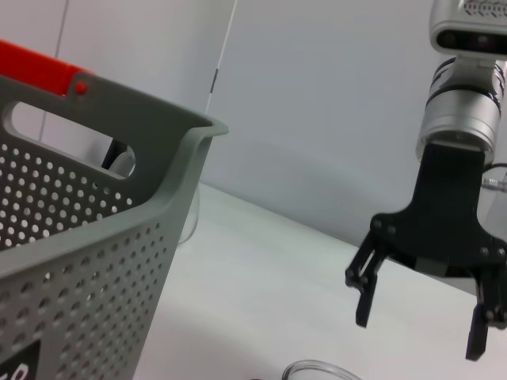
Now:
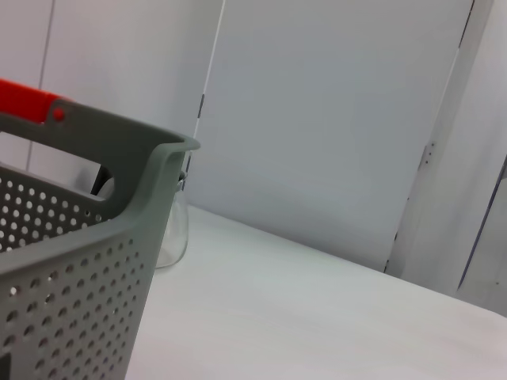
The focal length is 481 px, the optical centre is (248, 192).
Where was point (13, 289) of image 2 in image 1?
[47, 275]
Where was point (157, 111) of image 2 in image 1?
[170, 85]
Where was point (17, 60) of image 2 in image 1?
[35, 27]
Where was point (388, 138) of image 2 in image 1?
[403, 124]
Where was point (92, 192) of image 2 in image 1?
[104, 166]
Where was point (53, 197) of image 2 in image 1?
[72, 172]
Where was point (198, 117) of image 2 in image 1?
[211, 92]
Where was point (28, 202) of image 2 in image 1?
[46, 176]
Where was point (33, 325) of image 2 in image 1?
[63, 311]
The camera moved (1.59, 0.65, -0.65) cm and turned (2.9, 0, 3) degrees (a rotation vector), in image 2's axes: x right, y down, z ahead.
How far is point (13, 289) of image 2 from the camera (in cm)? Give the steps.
Same point in image 1: (47, 275)
Lens distortion: small
Corrected for the turn = (47, 275) rotated by (-2.9, 0, -3) degrees = (50, 311)
Parallax in x = 50 - 13 = 37 px
Pixels from centre = 50 - 248 = -198 px
Depth = (focal length * move right - pixels from centre * move ahead) / parallax = (481 * 1.59 - (-198) * (-0.65)) / 37 = (764.79 - 128.7) / 37 = 636.09 / 37 = 17.2 cm
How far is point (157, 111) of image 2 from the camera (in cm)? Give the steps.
Same point in image 1: (170, 85)
Lens distortion: small
Corrected for the turn = (170, 85) rotated by (-2.9, 0, -3) degrees = (166, 114)
Parallax in x = 166 - 157 = 9 px, too small to triangulate
Depth by eye ~ 74.8 cm
